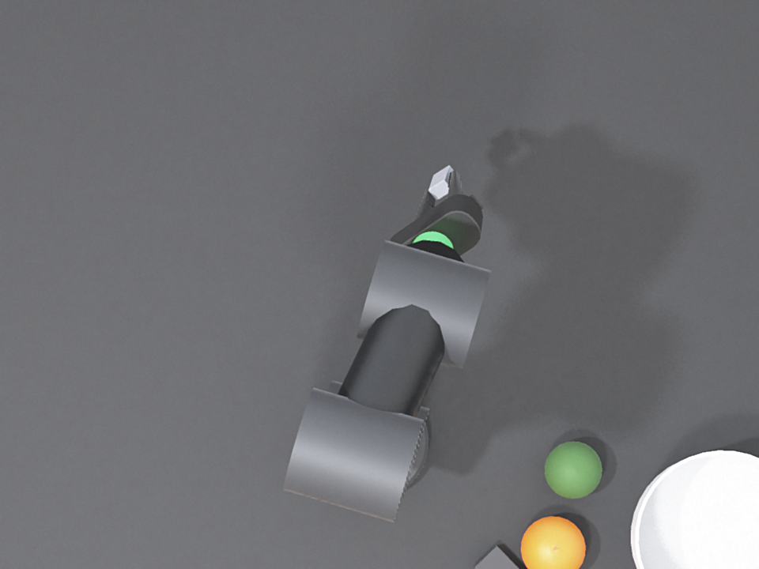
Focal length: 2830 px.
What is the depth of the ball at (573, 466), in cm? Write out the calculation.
Physical size ≈ 6.5 cm
Edges: (573, 442), (573, 498)
Size in pixels = 498 - 442 = 56 px
Distance = focal length * physical size / size in pixels = 2830 * 6.5 / 56 = 328.5 cm
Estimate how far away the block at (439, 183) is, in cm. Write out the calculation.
Physical size ≈ 3.7 cm
Edges: (436, 199), (443, 168)
Size in pixels = sqrt((443 - 436)^2 + (199 - 168)^2) = 32 px
Distance = focal length * physical size / size in pixels = 2830 * 3.7 / 32 = 327.2 cm
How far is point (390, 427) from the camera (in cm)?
274.0
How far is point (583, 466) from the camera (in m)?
3.256
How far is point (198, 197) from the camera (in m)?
3.350
